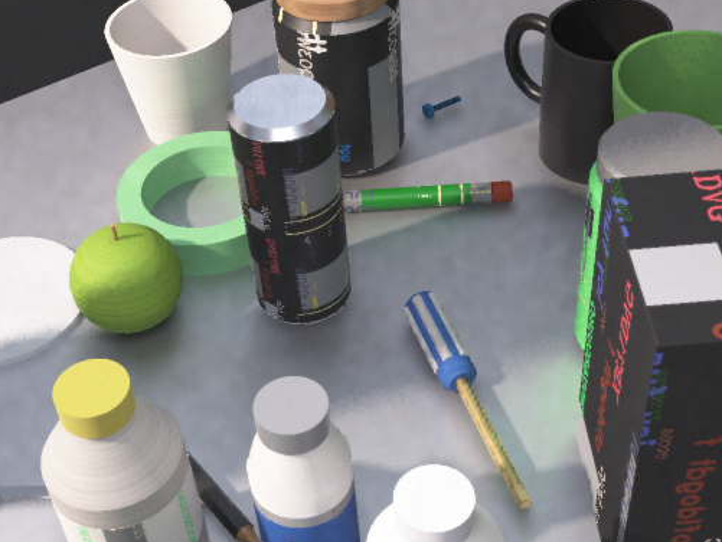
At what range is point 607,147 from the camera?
556mm

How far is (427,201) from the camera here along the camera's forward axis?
0.718 meters

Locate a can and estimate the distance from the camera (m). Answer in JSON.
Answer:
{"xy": [291, 196], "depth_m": 0.593}

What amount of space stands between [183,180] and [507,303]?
226mm

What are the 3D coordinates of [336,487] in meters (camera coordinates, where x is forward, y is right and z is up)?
(0.486, -0.010, -0.088)

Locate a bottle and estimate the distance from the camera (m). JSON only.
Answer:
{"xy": [126, 495], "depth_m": 0.469}

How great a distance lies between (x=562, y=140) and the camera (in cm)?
72.0

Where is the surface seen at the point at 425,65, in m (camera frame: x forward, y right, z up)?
(0.833, 0.045, 0.141)

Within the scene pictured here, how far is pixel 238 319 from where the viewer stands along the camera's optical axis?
2.189 feet

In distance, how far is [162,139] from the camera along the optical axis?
777 millimetres

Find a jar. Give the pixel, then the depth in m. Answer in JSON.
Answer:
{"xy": [345, 43], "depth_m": 0.678}

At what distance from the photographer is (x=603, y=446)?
528 millimetres

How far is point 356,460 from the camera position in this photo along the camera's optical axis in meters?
0.593

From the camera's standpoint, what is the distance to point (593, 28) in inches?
28.92

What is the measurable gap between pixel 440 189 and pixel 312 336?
0.129 metres
